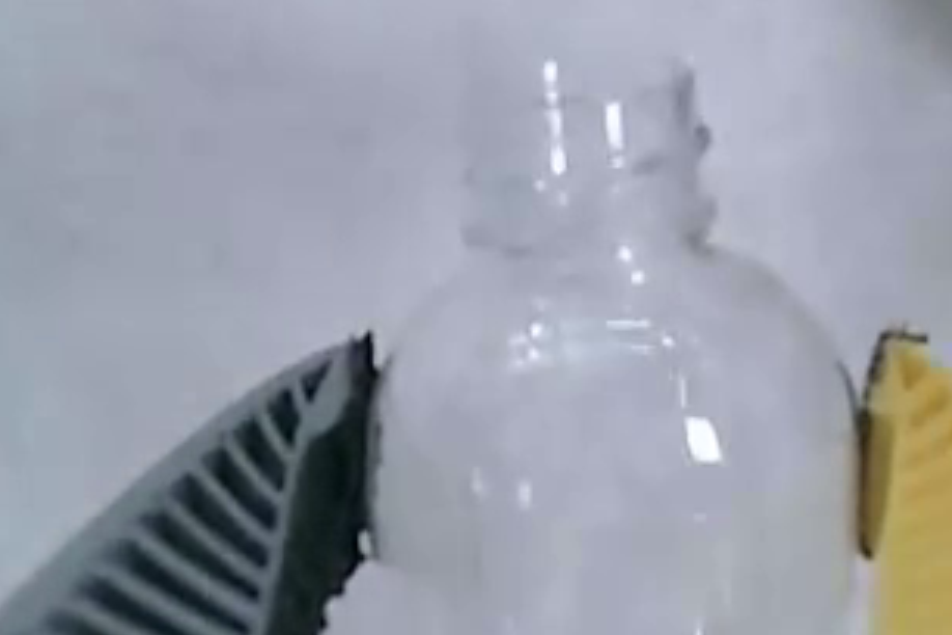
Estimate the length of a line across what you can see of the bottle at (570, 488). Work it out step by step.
True size ~ 4.0 cm
Edges: (374, 491), (853, 485)
Size in the image = sqrt((853 - 374)**2 + (491 - 485)**2) = 479 px
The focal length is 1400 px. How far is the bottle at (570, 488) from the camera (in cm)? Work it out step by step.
Depth = focal length * true size / size in the image = 1400 * 4.0 / 479 = 11.7 cm
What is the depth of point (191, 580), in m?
0.096
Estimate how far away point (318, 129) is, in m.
0.198
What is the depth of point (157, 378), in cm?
19.7
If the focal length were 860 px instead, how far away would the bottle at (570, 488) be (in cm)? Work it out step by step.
Depth = focal length * true size / size in the image = 860 * 4.0 / 479 = 7.2 cm
